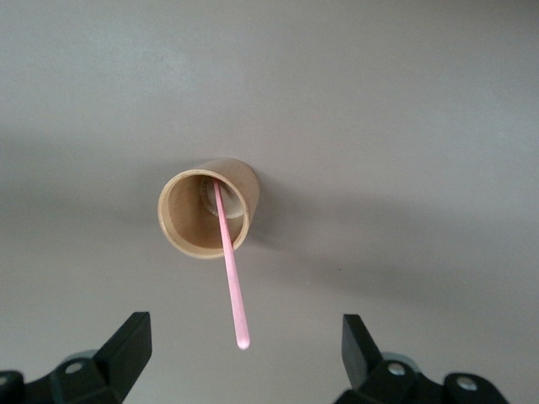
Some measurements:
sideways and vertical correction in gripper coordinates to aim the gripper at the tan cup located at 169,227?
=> Left 81mm, then up 22mm.
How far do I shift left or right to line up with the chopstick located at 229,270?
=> Left 23mm.
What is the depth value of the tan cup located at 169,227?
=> Around 296mm.
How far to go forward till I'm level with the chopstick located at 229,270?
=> Around 103mm.
